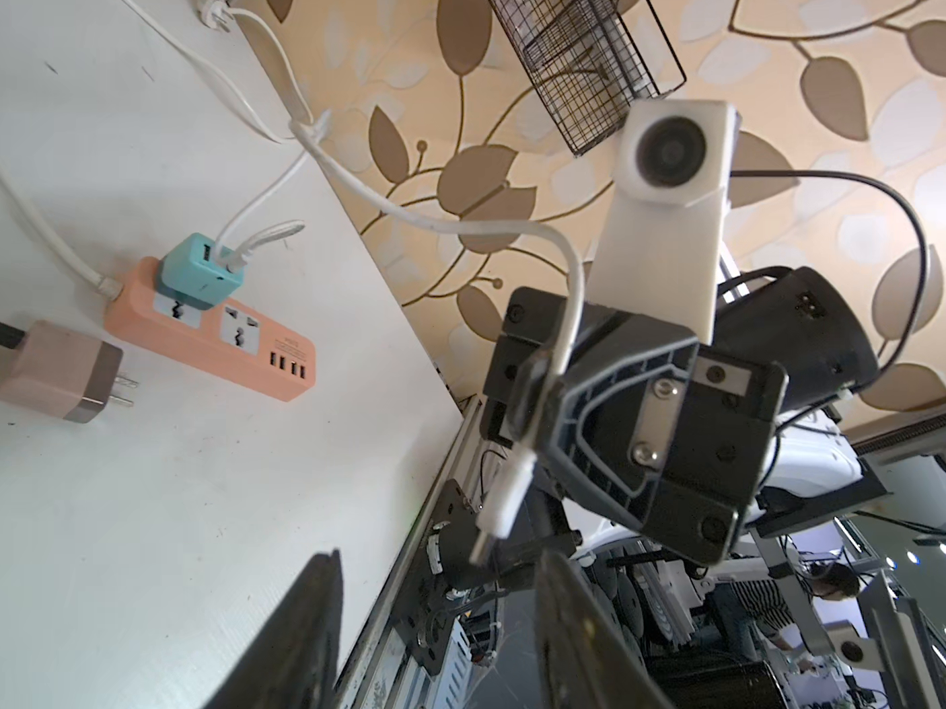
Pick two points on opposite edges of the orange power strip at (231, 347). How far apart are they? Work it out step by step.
Physical size ~ 15.1 cm
Edges: (123, 290), (308, 388)
Size in pixels = sqrt((308 - 123)**2 + (388 - 290)**2) = 209 px
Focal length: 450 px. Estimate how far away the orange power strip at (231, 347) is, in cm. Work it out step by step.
Distance = focal length * physical size / size in pixels = 450 * 15.1 / 209 = 32.5 cm
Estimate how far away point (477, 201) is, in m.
0.69
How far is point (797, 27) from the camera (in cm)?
52.9
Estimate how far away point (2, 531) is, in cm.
21.8
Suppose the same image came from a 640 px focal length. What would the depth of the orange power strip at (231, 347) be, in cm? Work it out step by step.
Distance = focal length * physical size / size in pixels = 640 * 15.1 / 209 = 46.2 cm
